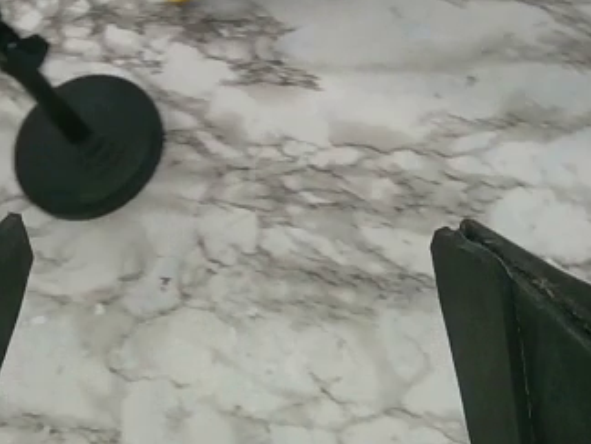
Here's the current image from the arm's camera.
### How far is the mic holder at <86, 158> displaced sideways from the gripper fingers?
114 mm left.

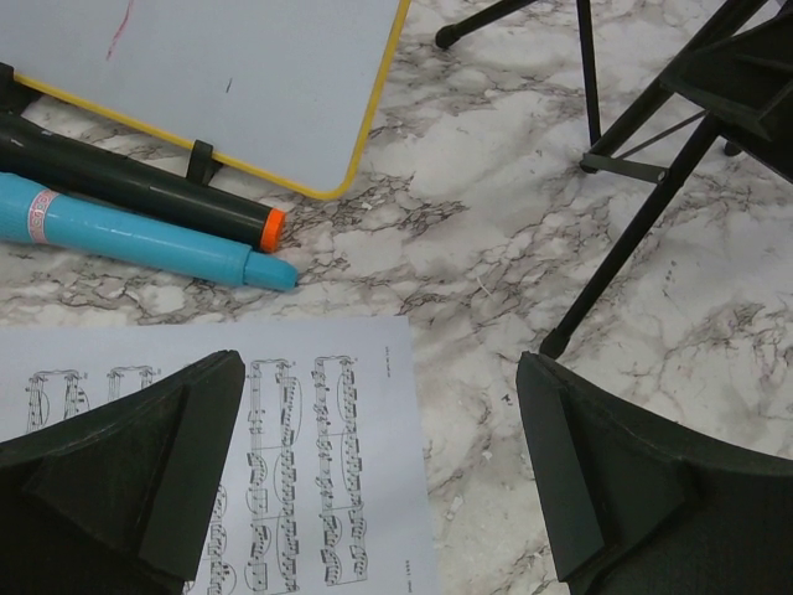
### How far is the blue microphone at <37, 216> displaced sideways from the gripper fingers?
232 mm left.

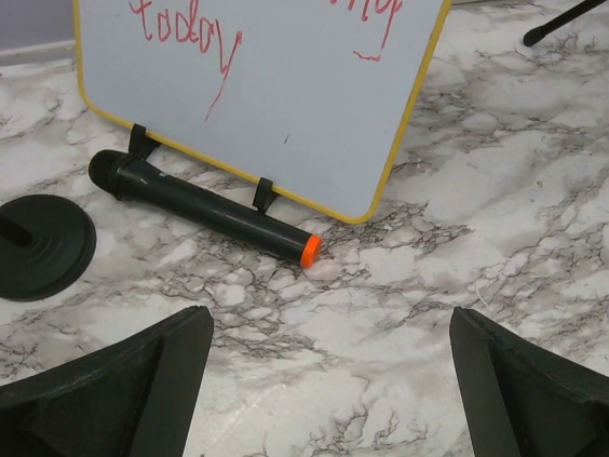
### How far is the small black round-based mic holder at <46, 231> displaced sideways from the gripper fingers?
291 mm left.

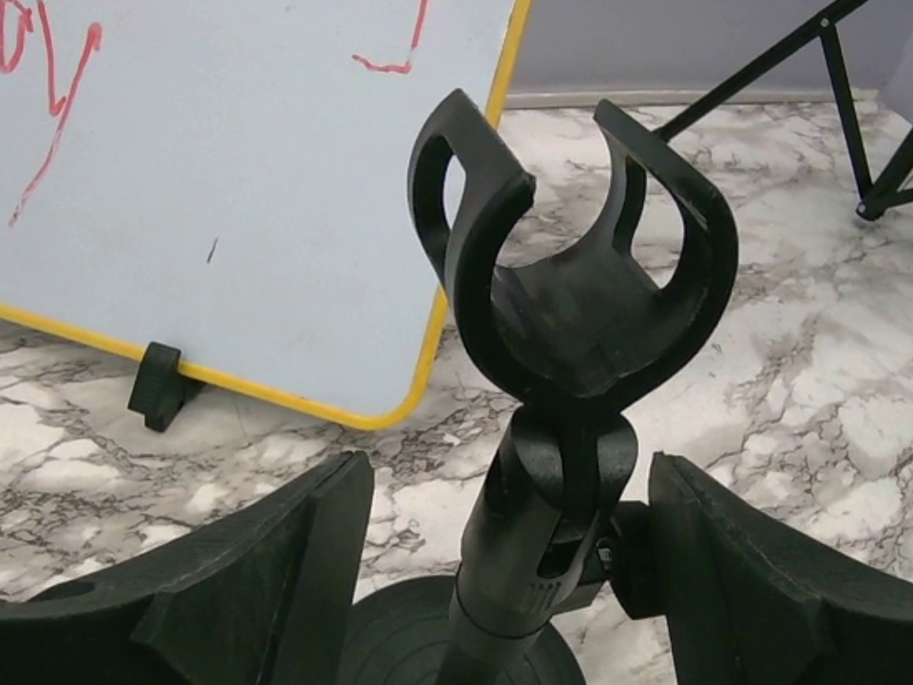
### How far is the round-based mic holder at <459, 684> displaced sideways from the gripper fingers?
14 mm left.

